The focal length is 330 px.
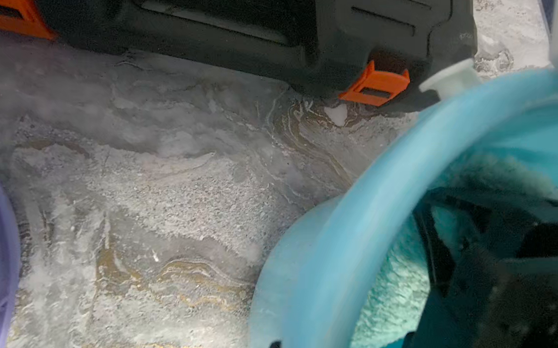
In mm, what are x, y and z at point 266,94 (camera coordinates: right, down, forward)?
(-8, -57, 257)

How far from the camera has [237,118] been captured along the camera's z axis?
0.819 feet

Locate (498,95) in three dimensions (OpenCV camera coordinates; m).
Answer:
(0.053, -0.018, 0.075)

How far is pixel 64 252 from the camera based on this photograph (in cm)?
21.5

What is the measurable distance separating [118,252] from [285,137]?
13.4 centimetres

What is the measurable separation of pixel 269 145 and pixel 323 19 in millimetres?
93

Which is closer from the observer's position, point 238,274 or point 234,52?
point 234,52

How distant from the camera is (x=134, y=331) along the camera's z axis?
0.219 m

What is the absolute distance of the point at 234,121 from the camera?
0.249 meters

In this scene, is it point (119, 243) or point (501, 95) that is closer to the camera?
point (501, 95)

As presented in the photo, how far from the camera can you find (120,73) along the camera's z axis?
23.3cm

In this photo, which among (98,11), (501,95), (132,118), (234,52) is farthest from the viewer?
(132,118)

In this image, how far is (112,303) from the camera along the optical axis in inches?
8.58

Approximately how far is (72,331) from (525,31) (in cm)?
50.6

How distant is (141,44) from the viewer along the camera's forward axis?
20.5 centimetres

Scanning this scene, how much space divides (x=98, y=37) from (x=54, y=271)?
13.3 centimetres

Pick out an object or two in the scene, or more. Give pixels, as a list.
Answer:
- cloth (389, 298)

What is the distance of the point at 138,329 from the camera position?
220mm
